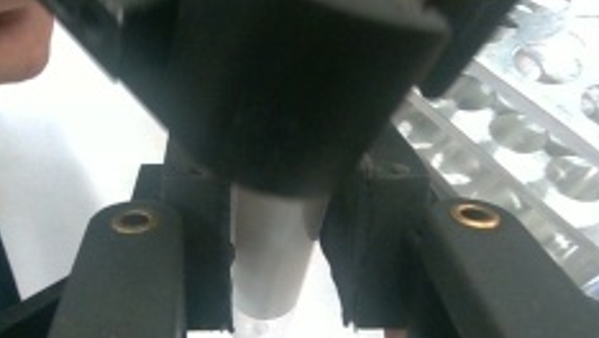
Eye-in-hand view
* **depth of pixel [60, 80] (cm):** 27.8
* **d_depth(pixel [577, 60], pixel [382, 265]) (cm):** 7.7
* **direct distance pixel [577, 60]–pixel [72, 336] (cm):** 16.4
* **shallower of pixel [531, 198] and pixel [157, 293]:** pixel [157, 293]
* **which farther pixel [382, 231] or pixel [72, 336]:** pixel [382, 231]
